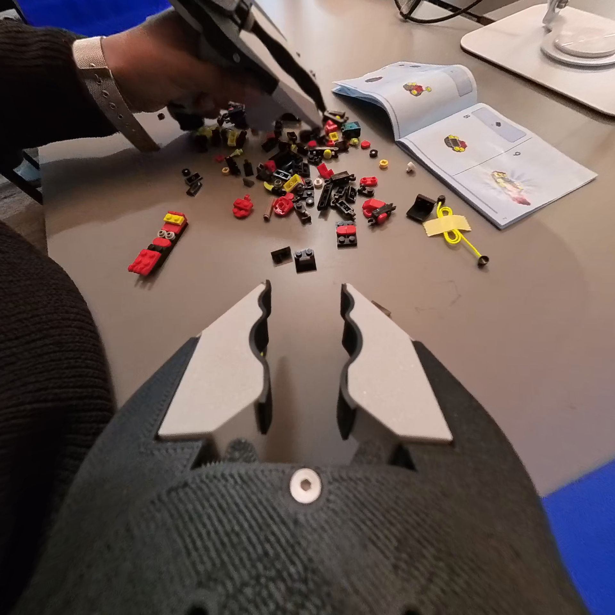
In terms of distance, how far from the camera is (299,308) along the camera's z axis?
188 millimetres

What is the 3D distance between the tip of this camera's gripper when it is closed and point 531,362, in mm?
146

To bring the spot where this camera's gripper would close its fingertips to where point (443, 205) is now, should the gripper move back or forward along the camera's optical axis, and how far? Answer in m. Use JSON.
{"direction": "forward", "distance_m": 0.067}

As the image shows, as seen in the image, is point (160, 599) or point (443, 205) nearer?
point (160, 599)

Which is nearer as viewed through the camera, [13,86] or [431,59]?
[13,86]

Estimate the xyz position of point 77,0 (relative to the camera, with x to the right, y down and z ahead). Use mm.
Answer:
(-272, -363, 305)

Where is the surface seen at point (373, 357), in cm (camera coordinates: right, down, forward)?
(2.2, 1.7, 8.5)

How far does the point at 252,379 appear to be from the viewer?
0.252 feet

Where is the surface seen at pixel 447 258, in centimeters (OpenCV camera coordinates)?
(10.6, -3.7, 19.6)

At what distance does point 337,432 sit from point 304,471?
108 mm

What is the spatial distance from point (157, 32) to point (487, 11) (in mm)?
453

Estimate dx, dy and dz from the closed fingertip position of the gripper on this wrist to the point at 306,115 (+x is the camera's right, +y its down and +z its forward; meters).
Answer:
(-0.001, -0.171, 0.097)

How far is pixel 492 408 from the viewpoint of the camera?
0.491 ft

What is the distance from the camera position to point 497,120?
0.253m

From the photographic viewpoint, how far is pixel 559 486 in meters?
0.132

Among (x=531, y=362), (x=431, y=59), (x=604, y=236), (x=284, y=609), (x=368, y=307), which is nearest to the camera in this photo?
(x=284, y=609)

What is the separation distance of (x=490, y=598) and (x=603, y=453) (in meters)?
0.165

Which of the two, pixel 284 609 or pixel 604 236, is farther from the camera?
pixel 604 236

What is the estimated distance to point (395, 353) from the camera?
0.284 feet

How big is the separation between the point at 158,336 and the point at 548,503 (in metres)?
0.246

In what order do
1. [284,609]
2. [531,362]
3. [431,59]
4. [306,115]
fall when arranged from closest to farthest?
1. [284,609]
2. [531,362]
3. [306,115]
4. [431,59]

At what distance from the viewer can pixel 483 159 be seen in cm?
23.5

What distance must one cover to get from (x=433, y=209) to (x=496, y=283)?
0.080 m

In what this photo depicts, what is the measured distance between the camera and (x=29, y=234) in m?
1.278

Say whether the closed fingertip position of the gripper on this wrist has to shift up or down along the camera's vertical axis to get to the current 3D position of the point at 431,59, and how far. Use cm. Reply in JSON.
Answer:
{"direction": "up", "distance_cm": 29.4}

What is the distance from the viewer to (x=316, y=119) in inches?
10.13

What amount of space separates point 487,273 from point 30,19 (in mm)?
564
